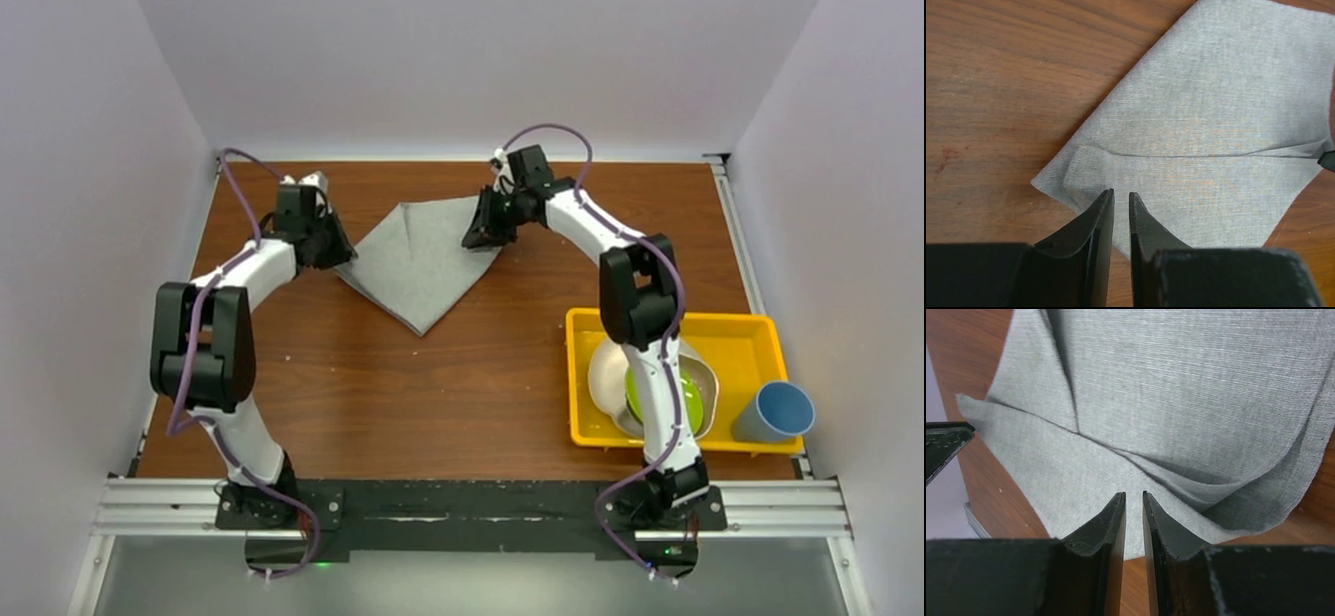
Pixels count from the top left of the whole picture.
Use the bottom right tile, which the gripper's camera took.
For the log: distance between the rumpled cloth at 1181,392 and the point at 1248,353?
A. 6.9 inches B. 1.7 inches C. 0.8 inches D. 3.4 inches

B

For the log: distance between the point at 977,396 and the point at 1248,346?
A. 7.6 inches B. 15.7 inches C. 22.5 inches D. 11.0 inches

B

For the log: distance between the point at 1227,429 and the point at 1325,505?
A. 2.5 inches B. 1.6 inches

A

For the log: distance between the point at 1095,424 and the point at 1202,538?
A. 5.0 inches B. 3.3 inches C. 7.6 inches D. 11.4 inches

A

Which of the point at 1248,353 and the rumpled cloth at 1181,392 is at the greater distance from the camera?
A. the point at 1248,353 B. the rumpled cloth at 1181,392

B

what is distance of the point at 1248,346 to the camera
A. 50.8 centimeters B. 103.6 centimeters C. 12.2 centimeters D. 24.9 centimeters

C

